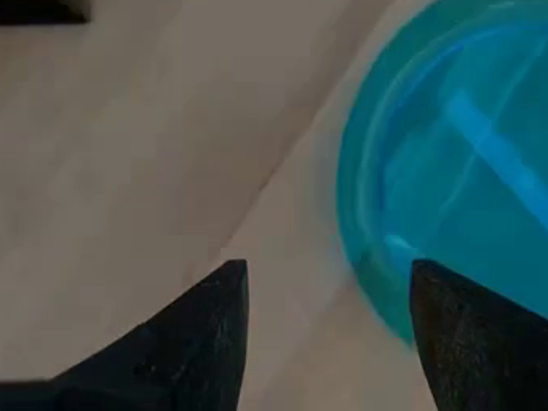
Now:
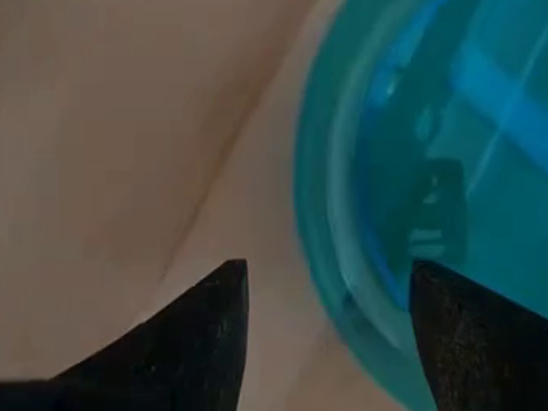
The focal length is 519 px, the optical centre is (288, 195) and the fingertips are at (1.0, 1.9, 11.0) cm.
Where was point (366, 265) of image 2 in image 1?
[380, 236]
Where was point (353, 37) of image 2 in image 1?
[385, 78]
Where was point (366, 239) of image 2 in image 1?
[381, 220]
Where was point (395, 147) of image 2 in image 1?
[407, 158]
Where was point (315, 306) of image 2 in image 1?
[342, 260]
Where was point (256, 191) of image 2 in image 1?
[304, 181]
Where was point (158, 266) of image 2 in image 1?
[225, 229]
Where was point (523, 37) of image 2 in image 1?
[496, 90]
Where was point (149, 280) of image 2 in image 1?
[219, 240]
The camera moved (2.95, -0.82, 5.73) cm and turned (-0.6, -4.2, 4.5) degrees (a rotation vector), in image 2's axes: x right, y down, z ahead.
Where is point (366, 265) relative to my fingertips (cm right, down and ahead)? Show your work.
Same point in image 1: (380, 236)
Lens distortion: small
Without the rotation = (380, 236) rotated by (0.6, 4.2, -4.5) degrees = (422, 222)
Shift in x = 422 - 366 = 56 px
Pixels from centre = 422 - 288 = 134 px
Depth = (focal length · move right - pixels from centre · move ahead) / shift = (519 · 2.95 - 134 · 5.73) / 56 = (1531.05 - 767.82) / 56 = 763.23 / 56 = 13.6 cm
Right of the camera = (x - centre x) · depth / focal length = (366 - 288) · 13.6 / 519 = 2.0 cm
Down from the camera = (y - centre y) · depth / focal length = (265 - 195) · 13.6 / 519 = 1.8 cm
Offset = (right, down, depth) - fingertips = (2.0, 1.8, 13.6) - (1.0, 1.9, 11.0) = (1.0, -0.1, 2.6) cm
If I closed now, would that point be between the fingertips? no
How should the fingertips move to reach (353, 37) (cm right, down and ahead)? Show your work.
Same point in image 1: (385, 78)
Lens distortion: small
Without the rotation = (385, 78) rotated by (0.6, 4.2, -4.5) degrees = (415, 61)
Shift in x = 415 - 353 = 62 px
Pixels from centre = 415 - 288 = 127 px
Depth = (focal length · move right - pixels from centre · move ahead) / shift = (519 · 2.95 - 127 · 5.73) / 62 = (1531.05 - 727.71) / 62 = 803.34 / 62 = 13.0 cm
Right of the camera = (x - centre x) · depth / focal length = (353 - 288) · 13.0 / 519 = 1.6 cm
Down from the camera = (y - centre y) · depth / focal length = (37 - 195) · 13.0 / 519 = -4.0 cm
Offset = (right, down, depth) - fingertips = (1.6, -4.0, 13.0) - (1.0, 1.9, 11.0) = (0.6, -5.9, 2.0) cm
If I closed now, would that point be between the fingertips? no
